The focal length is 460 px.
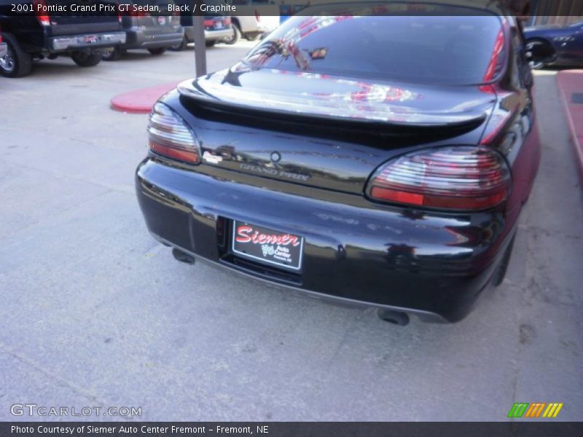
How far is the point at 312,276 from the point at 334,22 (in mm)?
1741

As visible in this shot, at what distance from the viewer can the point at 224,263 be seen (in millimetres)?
2148

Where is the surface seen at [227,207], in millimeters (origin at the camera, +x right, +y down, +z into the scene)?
(-279, -46, 2020)

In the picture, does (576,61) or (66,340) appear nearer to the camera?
(66,340)

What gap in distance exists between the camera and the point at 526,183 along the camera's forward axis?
2.39 m

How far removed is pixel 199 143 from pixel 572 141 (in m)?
4.98

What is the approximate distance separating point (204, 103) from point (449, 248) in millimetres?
1235

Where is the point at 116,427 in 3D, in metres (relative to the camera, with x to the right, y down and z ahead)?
(-0.70, 0.83, 1.84)

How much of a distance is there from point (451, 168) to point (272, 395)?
1.20m

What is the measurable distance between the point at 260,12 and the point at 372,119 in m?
16.1

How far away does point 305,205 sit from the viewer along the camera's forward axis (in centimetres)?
191

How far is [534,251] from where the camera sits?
3184 mm

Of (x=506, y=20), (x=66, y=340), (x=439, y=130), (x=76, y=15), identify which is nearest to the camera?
(x=439, y=130)

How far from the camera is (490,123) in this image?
1854mm

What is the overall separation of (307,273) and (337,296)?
0.53ft

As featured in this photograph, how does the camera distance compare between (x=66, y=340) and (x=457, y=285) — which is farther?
(x=66, y=340)

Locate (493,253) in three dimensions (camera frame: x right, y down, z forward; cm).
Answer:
(80, 14, 183)

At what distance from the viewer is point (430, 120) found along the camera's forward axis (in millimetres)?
1752

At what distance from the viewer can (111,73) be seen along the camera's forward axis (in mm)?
9367

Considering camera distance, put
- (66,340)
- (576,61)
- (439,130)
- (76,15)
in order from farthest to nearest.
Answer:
(576,61) > (76,15) > (66,340) > (439,130)

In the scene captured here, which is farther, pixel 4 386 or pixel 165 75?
pixel 165 75

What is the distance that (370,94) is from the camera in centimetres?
206

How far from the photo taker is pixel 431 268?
5.79 feet
